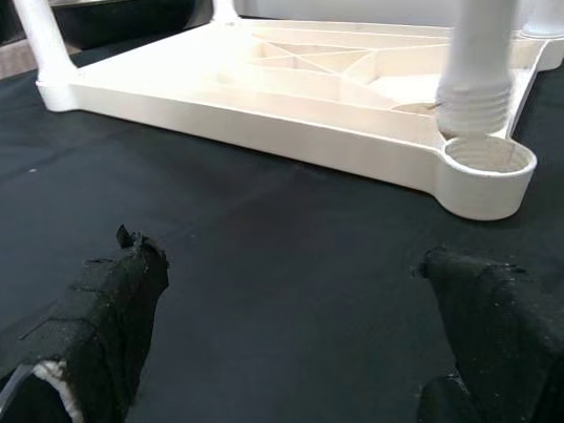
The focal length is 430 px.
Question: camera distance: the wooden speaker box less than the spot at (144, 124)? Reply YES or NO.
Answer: I can't spot any wooden speaker box.

Question: Locate an open round socket and estimate the distance from the camera (metres).
Answer: (485, 156), 0.272 m

Question: Compute the depth of the spot at (99, 146) in camera coordinates. [metres]
Answer: 0.391 m

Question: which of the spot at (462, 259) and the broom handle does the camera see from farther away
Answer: I can't tell, because I don't see any broom handle.

Question: Let me know the depth of the spot at (271, 230). [metres]
Answer: 0.268 m

